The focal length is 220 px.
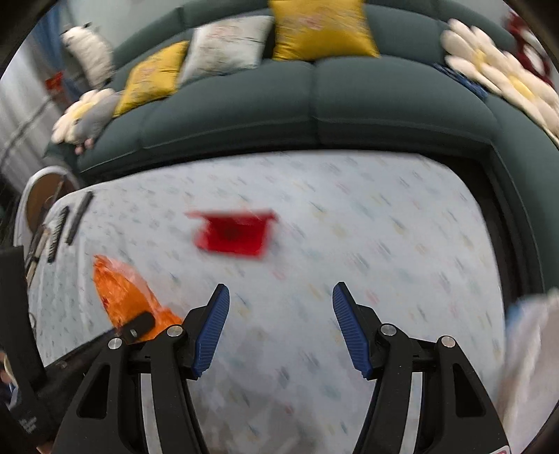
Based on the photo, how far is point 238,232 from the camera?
0.836 ft

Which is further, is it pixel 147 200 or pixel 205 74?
pixel 205 74

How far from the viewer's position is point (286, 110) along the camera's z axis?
580mm

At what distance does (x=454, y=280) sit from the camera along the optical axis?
177mm

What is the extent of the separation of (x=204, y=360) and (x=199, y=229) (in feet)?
0.728

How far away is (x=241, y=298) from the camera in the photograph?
217 millimetres

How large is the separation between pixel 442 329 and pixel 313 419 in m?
0.153

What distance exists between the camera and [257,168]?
0.309 m

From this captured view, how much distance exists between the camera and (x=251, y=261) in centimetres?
23.7

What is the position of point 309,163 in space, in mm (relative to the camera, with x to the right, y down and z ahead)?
(40, -101, 295)

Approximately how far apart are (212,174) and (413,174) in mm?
304

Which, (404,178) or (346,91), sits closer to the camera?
(404,178)

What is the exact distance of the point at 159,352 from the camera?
63 millimetres

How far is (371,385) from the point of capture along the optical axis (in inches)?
5.90

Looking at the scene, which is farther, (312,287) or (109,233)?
(109,233)

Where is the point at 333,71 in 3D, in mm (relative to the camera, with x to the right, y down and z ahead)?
(185, -573, 583)

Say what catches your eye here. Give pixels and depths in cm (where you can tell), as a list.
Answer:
- envelope [234,234]: 25.5 cm
- white trash bag [527,349]

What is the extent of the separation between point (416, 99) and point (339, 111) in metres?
0.261
